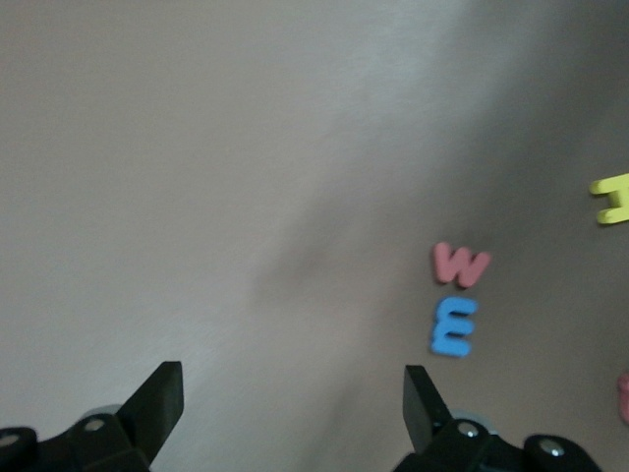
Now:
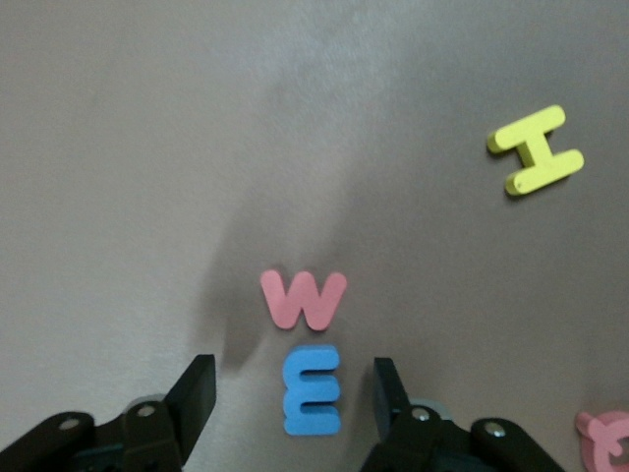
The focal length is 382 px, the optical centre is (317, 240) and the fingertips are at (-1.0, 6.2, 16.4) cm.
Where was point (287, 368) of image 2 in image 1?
[440, 308]
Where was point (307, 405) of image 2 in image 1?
[449, 335]
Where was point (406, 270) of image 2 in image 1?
[528, 259]
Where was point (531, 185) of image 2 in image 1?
[617, 219]
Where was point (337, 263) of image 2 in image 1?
[485, 246]
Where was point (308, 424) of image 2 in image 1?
[447, 347]
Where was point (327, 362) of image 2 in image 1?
[468, 309]
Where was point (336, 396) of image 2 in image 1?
[469, 332]
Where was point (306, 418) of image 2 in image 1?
[447, 343]
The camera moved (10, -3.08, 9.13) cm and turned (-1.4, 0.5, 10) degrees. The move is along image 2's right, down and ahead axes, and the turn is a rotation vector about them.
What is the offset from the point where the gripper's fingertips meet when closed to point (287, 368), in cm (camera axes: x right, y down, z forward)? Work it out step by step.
In image 1: (440, 308)
Lens distortion: small
Corrected for the turn = (440, 308) rotated by (1.4, -0.5, -10) degrees = (445, 276)
Shift in x = 445 - 287 = 158 px
Pixels from centre = 445 - 317 = 128 px
Depth = (focal length × move right - pixels from centre × move ahead) / shift = (382 × 10 - 128 × 9.13) / 158 = (3820 - 1168.64) / 158 = 2651.36 / 158 = 16.8 cm
Right of the camera = (x - centre x) × depth / focal length = (287 - 317) × 16.8 / 382 = -1.3 cm
Down from the camera = (y - centre y) × depth / focal length = (368 - 240) × 16.8 / 382 = 5.6 cm
From the fingertips = (right, down, depth) - fingertips = (-1.3, 5.6, 16.8) - (-1.0, 6.2, 16.4) = (-0.3, -0.6, 0.4) cm
Between the fingers? yes
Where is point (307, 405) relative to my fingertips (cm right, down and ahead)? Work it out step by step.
In image 1: (449, 335)
Lens distortion: small
Corrected for the turn = (449, 335) rotated by (1.4, -0.5, -10) degrees = (458, 301)
Shift in x = 458 - 307 = 151 px
Pixels from centre = 458 - 317 = 141 px
Depth = (focal length × move right - pixels from centre × move ahead) / shift = (382 × 10 - 141 × 9.13) / 151 = (3820 - 1287.33) / 151 = 2532.67 / 151 = 16.8 cm
Right of the camera = (x - centre x) × depth / focal length = (307 - 317) × 16.8 / 382 = -0.4 cm
Down from the camera = (y - centre y) × depth / focal length = (405 - 240) × 16.8 / 382 = 7.3 cm
From the fingertips = (right, down, depth) - fingertips = (-0.4, 7.3, 16.8) - (-1.0, 6.2, 16.4) = (0.6, 1.1, 0.4) cm
Between the fingers? maybe
